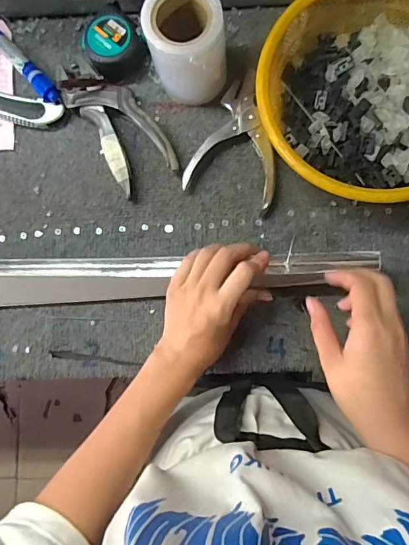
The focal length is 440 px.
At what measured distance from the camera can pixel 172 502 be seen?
11.26 inches

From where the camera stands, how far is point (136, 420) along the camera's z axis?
409 millimetres

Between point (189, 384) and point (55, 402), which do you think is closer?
point (189, 384)

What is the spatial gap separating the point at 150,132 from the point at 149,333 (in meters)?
0.217

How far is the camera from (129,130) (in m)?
0.498

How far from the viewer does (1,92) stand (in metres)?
0.501

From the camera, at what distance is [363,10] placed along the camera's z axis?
45.2 cm

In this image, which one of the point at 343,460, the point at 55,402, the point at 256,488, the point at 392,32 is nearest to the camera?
the point at 256,488

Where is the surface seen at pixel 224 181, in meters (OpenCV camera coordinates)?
(0.023, -0.102, 0.486)

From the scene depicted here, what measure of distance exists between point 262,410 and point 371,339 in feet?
0.448

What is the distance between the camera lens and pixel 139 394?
41.8 centimetres

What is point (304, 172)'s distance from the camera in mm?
404

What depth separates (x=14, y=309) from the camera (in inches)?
19.24

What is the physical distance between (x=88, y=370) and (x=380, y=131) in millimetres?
391

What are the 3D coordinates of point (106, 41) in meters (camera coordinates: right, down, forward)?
(-0.105, -0.248, 0.465)

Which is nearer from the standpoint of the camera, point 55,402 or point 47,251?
point 47,251

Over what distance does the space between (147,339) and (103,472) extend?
5.27 inches

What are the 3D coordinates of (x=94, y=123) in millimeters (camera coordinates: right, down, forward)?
(-122, -166, 488)

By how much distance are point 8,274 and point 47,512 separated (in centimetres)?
21.7

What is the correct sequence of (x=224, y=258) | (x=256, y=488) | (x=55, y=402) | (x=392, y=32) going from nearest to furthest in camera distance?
(x=256, y=488)
(x=224, y=258)
(x=392, y=32)
(x=55, y=402)

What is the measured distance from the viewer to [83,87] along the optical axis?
1.580 feet

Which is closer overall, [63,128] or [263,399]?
[263,399]

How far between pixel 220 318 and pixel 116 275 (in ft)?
0.370
